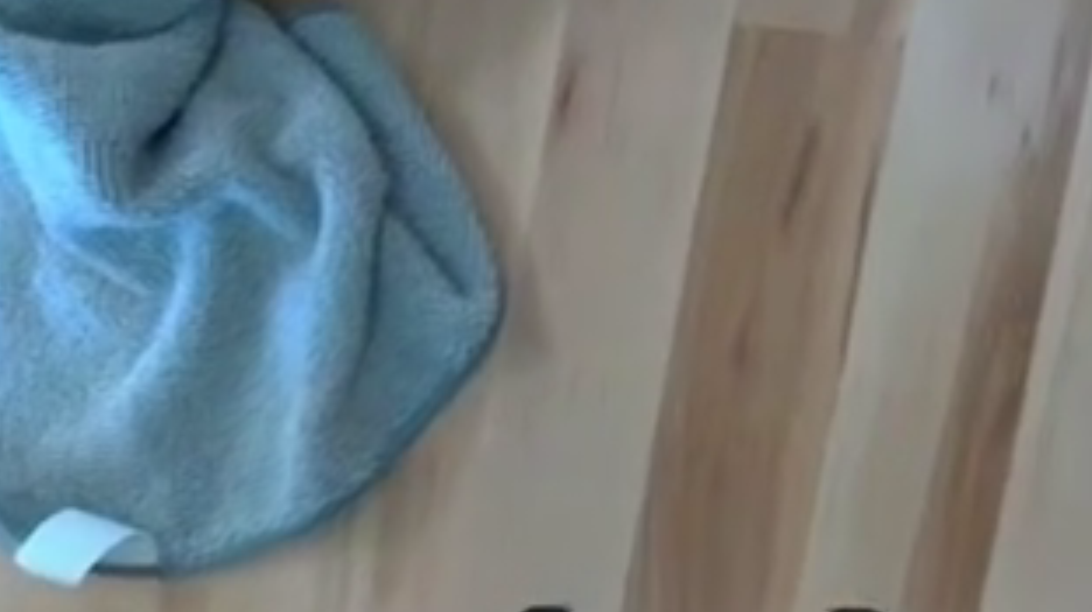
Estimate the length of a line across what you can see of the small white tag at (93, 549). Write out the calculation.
True size ≈ 3.7 cm
Endpoints: (19, 549), (155, 549)
Size in the image = 155 − 19 = 136 px
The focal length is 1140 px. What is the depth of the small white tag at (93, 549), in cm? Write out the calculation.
Depth = focal length × true size / size in the image = 1140 × 3.7 / 136 = 31.0 cm
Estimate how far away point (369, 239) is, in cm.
28.9
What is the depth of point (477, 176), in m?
0.304
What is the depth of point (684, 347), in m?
0.293
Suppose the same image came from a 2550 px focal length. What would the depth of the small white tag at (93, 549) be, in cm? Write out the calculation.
Depth = focal length × true size / size in the image = 2550 × 3.7 / 136 = 69.4 cm
